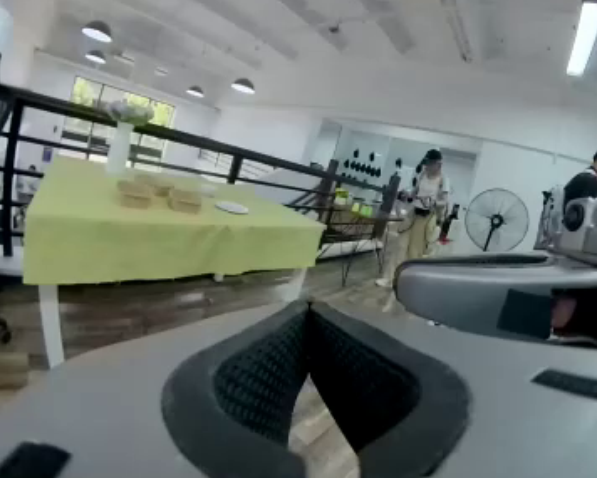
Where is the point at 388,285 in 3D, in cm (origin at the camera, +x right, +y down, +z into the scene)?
(107.5, 59.7, 303.2)

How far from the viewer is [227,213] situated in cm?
102.1

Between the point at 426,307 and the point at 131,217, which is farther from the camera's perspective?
the point at 131,217

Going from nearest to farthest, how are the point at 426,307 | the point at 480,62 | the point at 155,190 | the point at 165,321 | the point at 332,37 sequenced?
the point at 426,307 → the point at 155,190 → the point at 165,321 → the point at 480,62 → the point at 332,37

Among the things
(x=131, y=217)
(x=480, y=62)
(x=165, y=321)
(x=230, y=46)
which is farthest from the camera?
(x=230, y=46)

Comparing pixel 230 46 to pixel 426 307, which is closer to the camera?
pixel 426 307

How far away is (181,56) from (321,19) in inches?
161.63

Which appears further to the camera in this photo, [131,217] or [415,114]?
[415,114]

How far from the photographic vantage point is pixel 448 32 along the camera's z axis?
2597 mm

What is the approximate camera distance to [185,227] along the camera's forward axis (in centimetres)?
77.6

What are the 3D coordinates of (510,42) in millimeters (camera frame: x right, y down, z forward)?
(3015, -2560, 2157)

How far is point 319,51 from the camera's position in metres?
4.623

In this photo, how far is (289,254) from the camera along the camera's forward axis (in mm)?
1216

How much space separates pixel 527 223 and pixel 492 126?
1497mm

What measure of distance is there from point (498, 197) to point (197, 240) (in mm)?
3536

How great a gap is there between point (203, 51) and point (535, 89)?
23.744 feet

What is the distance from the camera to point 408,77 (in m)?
3.602

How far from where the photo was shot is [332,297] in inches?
94.97

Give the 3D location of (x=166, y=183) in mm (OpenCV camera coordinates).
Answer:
(-577, -221, 1023)

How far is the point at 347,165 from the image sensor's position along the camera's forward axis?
6.022m

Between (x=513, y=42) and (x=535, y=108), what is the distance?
39.17 inches

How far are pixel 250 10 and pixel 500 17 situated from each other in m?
4.400

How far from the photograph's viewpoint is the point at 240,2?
340.6cm
